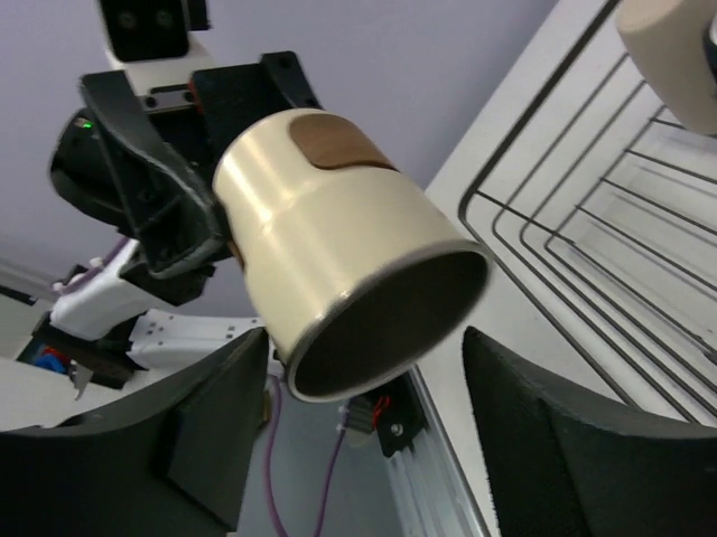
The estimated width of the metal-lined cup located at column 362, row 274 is 6.4 cm.
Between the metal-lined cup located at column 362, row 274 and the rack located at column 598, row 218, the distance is 34.9 cm.
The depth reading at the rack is 39.1 cm.
